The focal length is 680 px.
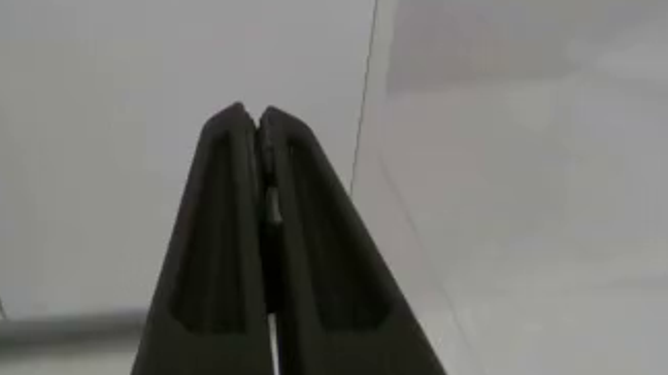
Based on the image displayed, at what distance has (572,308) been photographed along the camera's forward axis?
0.927 m

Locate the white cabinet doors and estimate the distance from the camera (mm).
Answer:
(130,23), 512 mm

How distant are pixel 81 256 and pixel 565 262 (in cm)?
64.5

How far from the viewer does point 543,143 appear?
1159 millimetres

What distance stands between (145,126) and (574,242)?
2.183ft

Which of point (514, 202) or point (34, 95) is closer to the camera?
point (34, 95)

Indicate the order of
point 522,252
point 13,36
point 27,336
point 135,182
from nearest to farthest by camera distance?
point 13,36 < point 135,182 < point 27,336 < point 522,252

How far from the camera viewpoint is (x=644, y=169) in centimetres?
113.5

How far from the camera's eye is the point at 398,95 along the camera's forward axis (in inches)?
47.71

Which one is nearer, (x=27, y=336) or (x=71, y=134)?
(x=71, y=134)

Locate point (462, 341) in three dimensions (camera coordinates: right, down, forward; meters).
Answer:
(0.149, 0.186, 0.874)

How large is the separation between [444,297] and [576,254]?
0.675ft

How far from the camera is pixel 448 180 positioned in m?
1.080

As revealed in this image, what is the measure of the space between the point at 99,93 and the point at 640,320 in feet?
2.368

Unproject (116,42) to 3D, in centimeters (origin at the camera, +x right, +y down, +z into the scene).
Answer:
(-17.8, -11.8, 52.0)

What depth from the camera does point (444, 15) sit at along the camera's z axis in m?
1.223

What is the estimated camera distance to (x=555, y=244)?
39.53 inches

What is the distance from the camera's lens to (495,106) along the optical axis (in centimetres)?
121.8
